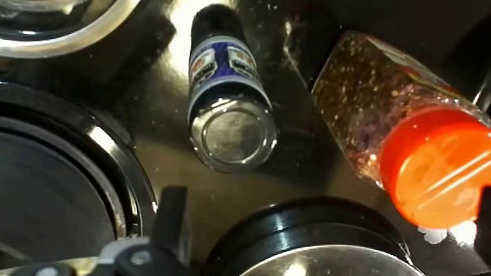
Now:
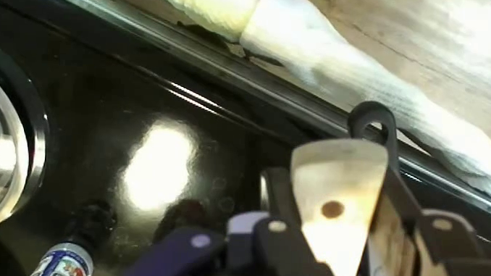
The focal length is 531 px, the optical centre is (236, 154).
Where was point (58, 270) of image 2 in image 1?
[233, 58]
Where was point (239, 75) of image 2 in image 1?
out of view
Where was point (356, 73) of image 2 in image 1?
out of view
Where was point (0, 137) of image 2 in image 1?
out of view
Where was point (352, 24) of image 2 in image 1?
out of view
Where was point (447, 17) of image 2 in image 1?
out of view
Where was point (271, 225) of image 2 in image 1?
on the gripper
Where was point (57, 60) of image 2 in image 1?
out of view
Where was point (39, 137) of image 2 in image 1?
out of view
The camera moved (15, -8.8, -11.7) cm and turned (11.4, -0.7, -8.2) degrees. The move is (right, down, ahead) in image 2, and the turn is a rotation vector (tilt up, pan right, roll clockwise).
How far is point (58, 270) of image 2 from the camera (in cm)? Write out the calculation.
Match in image 1: (233, 58)
Lens distortion: small
Corrected for the turn = (233, 58) rotated by (-11.4, 0.7, 8.2) degrees = (245, 165)
Disparity in x = 245 - 58 = 187 px
Pixels from centre = 245 - 236 = 9 px
Depth = (focal length · move right - pixels from centre · move ahead) / disparity = (531 · 15 - 9 · (-11.7)) / 187 = (7965 - (-105.3)) / 187 = 8070.3 / 187 = 43.2 cm
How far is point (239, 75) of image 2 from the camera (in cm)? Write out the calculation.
Match in image 1: out of view, so can't triangulate
Depth by eye ≈ 46.6 cm
